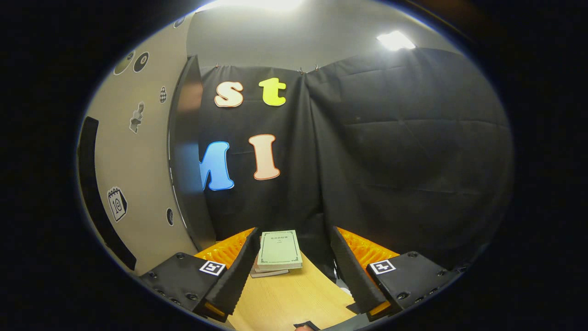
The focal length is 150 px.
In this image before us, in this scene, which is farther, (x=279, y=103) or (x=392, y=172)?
(x=279, y=103)

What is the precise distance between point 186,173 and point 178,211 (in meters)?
0.133

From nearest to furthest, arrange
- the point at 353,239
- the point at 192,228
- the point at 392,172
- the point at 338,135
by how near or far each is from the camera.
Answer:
the point at 353,239, the point at 192,228, the point at 392,172, the point at 338,135

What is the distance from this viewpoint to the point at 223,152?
71.9cm

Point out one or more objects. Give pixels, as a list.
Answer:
- open beige cabinet door (138, 184)

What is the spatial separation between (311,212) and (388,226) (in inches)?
18.51

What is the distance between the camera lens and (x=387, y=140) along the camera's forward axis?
0.605 metres

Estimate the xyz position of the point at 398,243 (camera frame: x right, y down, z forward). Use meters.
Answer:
(0.557, 0.454, 0.548)

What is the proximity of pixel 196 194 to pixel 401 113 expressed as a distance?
3.166ft

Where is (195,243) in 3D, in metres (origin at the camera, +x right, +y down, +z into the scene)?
(-0.266, 0.225, 0.278)

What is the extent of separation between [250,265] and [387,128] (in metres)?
0.775

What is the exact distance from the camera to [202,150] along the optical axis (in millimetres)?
675

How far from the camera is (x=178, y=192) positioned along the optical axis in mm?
259

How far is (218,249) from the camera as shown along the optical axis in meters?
0.091

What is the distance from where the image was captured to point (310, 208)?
2.828 feet

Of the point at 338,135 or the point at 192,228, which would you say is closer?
the point at 192,228

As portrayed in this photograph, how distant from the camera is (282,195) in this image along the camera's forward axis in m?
0.865

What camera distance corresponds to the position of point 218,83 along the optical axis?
2.337 feet
